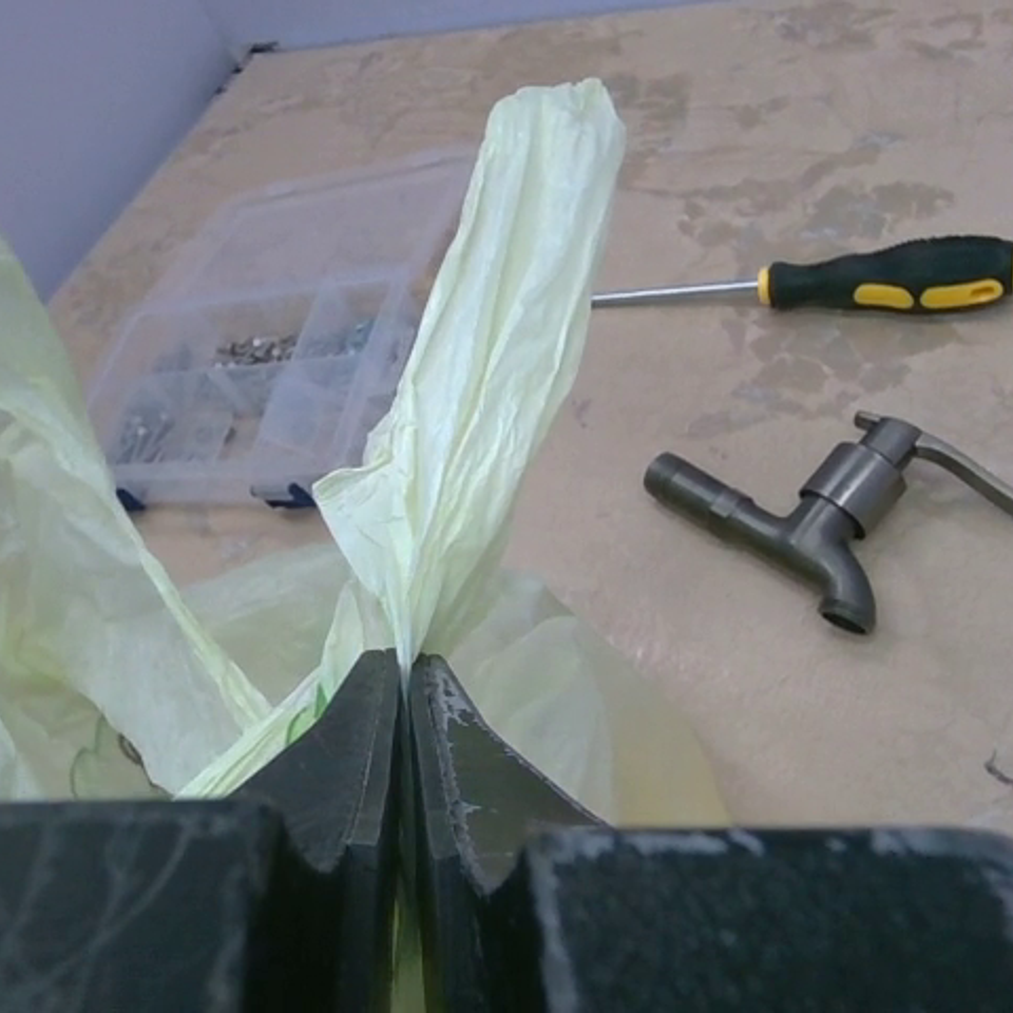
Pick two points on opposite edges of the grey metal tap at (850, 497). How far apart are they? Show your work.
True size: about 6.9 cm
Edges: (798, 575), (901, 421)
Apparent size = sqrt((901 - 798)^2 + (575 - 421)^2) = 185 px
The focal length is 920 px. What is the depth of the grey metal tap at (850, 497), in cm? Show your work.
Distance = focal length * true size / apparent size = 920 * 6.9 / 185 = 34.3 cm
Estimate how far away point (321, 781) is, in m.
0.089
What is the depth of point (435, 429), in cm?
15.8
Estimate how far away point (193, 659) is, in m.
0.193
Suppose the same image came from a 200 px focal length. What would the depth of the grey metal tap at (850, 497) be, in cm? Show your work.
Distance = focal length * true size / apparent size = 200 * 6.9 / 185 = 7.5 cm
